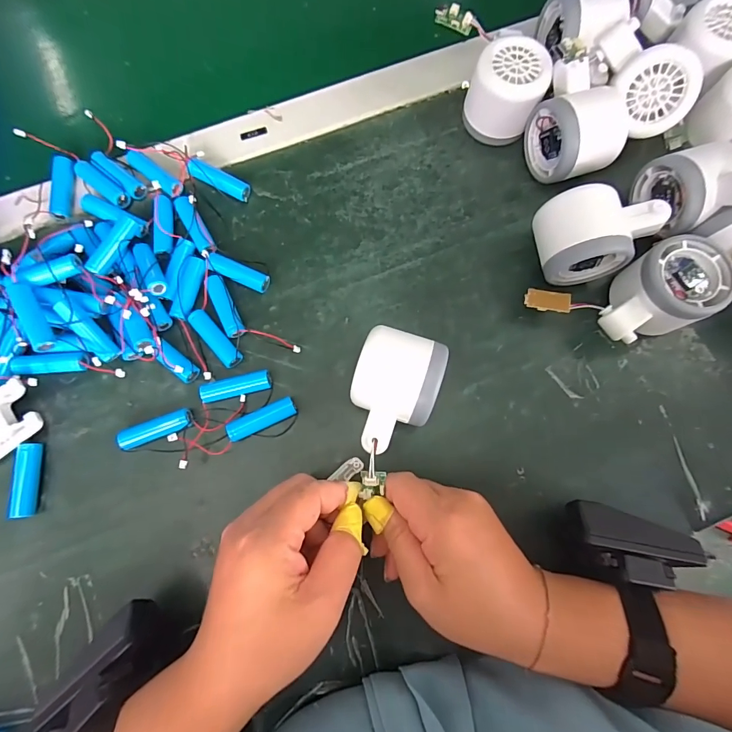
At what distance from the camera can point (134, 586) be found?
0.276 metres

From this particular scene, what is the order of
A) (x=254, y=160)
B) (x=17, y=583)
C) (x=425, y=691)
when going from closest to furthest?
(x=425, y=691), (x=17, y=583), (x=254, y=160)

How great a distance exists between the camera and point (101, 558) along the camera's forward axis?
28.1 centimetres

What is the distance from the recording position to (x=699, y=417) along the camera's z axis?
298 mm

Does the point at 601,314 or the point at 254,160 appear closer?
the point at 601,314

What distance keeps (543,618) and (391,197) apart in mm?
315

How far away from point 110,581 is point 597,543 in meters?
0.321

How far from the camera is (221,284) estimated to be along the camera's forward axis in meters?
0.313

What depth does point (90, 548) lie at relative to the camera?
282 mm

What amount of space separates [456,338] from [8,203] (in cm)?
38.6

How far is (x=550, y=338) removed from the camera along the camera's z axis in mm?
314

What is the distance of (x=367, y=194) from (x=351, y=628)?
0.331 m

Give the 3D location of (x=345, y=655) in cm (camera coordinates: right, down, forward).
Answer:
(-1.4, 19.5, 26.8)

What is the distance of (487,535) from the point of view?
227 millimetres

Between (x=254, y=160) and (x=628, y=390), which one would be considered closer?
(x=628, y=390)

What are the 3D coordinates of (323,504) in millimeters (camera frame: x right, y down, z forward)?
(-25, 80, 231)

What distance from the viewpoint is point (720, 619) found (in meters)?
0.245

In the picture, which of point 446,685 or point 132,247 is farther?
point 132,247

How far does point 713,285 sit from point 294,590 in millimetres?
327

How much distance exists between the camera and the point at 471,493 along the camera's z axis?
0.239 metres

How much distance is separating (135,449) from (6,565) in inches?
4.47

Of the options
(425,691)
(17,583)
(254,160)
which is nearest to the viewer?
(425,691)

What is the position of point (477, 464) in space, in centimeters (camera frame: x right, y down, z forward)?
(8.2, 7.3, 29.3)
